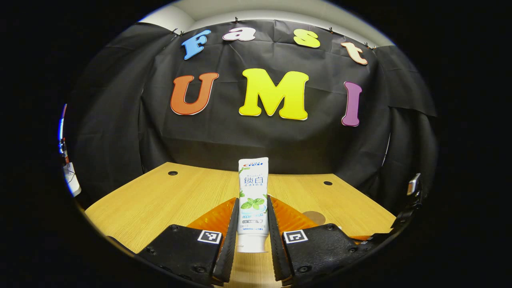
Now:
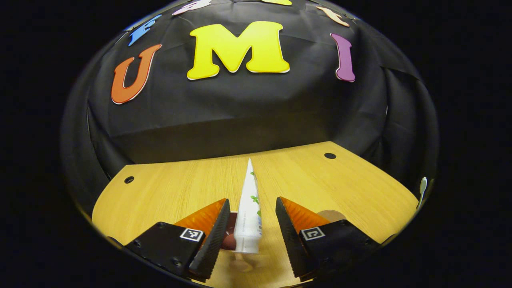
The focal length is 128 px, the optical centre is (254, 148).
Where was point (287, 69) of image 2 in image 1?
[305, 118]
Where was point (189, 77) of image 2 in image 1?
[240, 112]
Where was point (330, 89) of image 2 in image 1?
[335, 133]
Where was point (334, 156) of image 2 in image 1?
[331, 183]
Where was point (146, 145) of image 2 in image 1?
[194, 151]
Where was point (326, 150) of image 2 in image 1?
[326, 179]
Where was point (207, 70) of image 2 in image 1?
[253, 110]
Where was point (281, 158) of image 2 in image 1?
[291, 180]
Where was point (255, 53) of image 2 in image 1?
[286, 102]
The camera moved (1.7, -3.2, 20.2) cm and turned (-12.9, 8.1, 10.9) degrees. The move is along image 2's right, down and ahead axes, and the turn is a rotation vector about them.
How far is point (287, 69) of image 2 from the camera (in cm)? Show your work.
Same point in image 1: (305, 118)
Lens distortion: too large to triangulate
Estimated depth ≈ 35.9 cm
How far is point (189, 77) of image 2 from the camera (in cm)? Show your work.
Same point in image 1: (240, 112)
Lens distortion: too large to triangulate
Estimated depth ≈ 32.0 cm
